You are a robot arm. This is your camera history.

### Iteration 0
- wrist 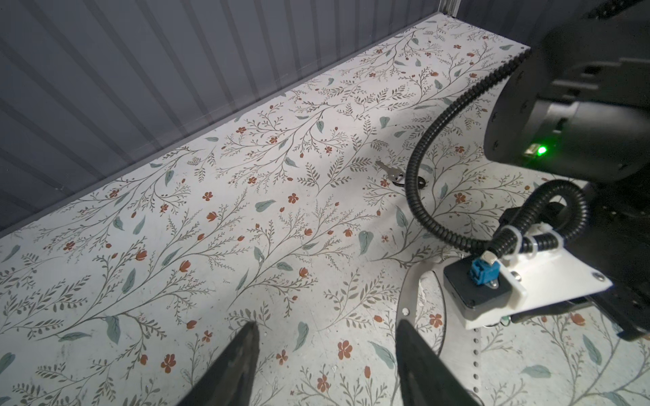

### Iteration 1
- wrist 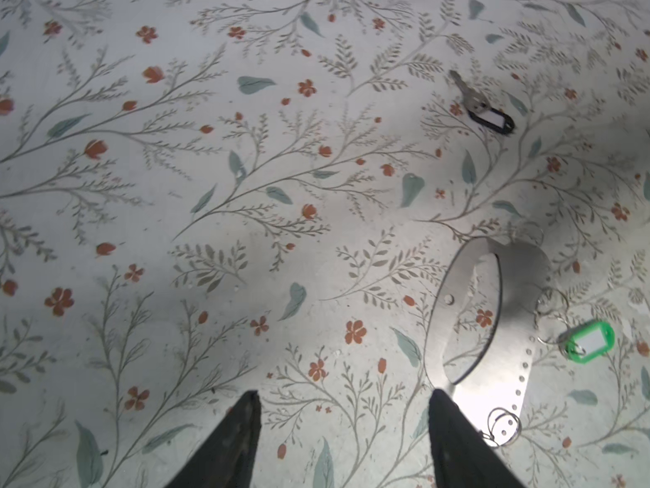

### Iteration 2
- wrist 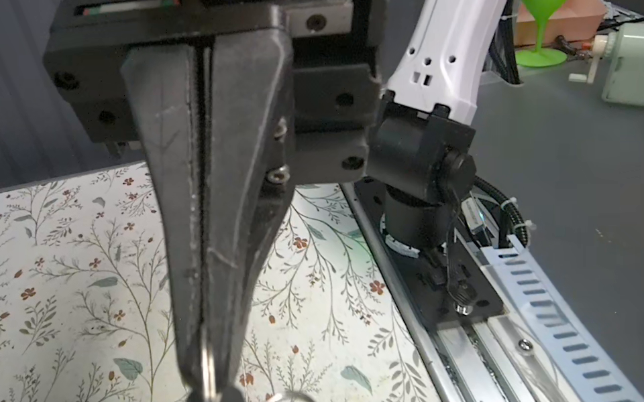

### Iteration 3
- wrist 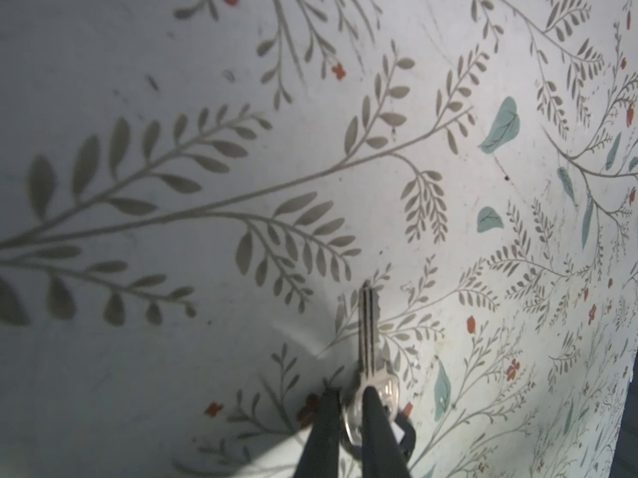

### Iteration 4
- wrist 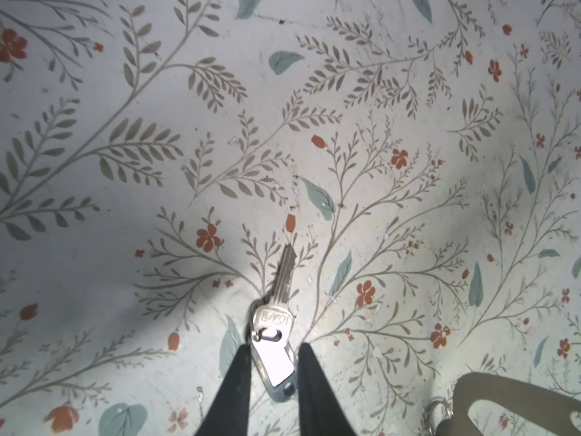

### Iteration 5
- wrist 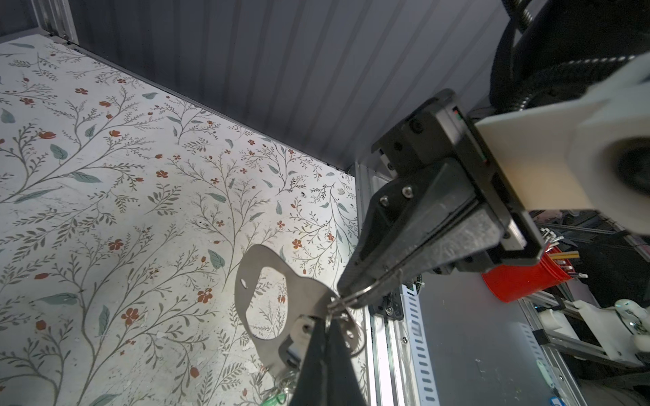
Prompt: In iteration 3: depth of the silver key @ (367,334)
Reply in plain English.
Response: Estimated at 101 mm.

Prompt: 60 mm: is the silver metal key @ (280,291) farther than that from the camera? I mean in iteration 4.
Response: yes

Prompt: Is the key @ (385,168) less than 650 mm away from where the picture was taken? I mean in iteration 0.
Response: yes

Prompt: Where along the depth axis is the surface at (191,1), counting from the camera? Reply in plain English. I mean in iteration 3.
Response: It's 63 mm away.

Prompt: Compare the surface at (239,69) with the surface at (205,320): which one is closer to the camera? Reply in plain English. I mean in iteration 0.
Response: Looks like the surface at (205,320).

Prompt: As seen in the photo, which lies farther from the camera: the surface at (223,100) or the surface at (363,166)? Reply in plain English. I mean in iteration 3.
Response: The surface at (363,166), by depth.

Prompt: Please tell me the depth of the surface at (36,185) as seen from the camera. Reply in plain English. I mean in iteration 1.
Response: The surface at (36,185) sits about 213 mm away.

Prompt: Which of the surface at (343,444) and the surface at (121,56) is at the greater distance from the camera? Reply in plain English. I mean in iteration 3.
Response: The surface at (343,444) is deeper.

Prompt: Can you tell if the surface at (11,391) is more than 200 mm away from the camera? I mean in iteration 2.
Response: yes

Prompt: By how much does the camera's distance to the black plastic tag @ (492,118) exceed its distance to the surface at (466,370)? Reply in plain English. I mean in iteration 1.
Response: Just about 60 mm.

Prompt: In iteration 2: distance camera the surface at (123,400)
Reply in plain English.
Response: Somewhere near 380 mm.

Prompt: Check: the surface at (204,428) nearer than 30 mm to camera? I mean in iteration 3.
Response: no

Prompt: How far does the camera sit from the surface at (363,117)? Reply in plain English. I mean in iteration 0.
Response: It's roughly 431 mm from the lens.

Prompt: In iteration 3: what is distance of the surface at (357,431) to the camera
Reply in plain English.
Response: About 103 mm.

